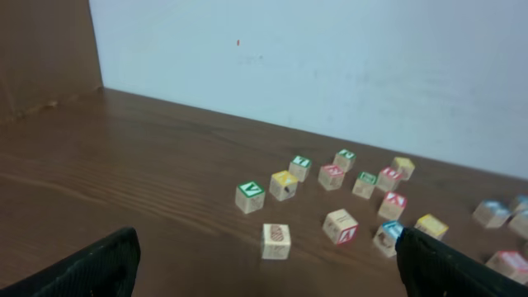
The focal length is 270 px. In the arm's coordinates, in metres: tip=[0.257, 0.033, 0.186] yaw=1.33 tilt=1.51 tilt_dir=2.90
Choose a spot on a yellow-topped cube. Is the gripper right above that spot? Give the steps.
Yellow-topped cube: pixel (430, 225)
Spot straight below the gripper: below the picture
Error right in the picture ≈ 0.253 m
Error up in the picture ≈ 0.202 m
Picture right, in the arm's axes = (cos(yaw), sin(yaw)) = (cos(1.33), sin(1.33)) = (0.238, 0.971)
Picture up, in the arm's axes = (-sin(yaw), cos(yaw)) = (-0.971, 0.238)
Move = error right × picture right + error up × picture up = 0.253 × (0.238, 0.971) + 0.202 × (-0.971, 0.238) = (-0.136, 0.294) m
Goal = tip + move = (0.257, 0.033) + (-0.136, 0.294) = (0.121, 0.327) m
Length of the move = √((-0.136)² + 0.294²) = 0.324 m
Lined up (within 0.02 m)? 0.324 ≥ 0.02, so no
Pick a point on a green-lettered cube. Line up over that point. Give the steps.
Green-lettered cube: pixel (250, 194)
Spot straight below the gripper: below the picture
Error right in the picture ≈ 0.003 m
Error up in the picture ≈ 0.224 m
Picture right, in the arm's axes = (cos(yaw), sin(yaw)) = (cos(1.33), sin(1.33)) = (0.238, 0.971)
Picture up, in the arm's axes = (-sin(yaw), cos(yaw)) = (-0.971, 0.238)
Move = error right × picture right + error up × picture up = 0.003 × (0.238, 0.971) + 0.224 × (-0.971, 0.238) = (-0.217, 0.056) m
Goal = tip + move = (0.257, 0.033) + (-0.217, 0.056) = (0.040, 0.089) m
Length of the move = √((-0.217)² + 0.056²) = 0.224 m
Lined up before moving (within 0.02 m)? 0.224 ≥ 0.02, so no
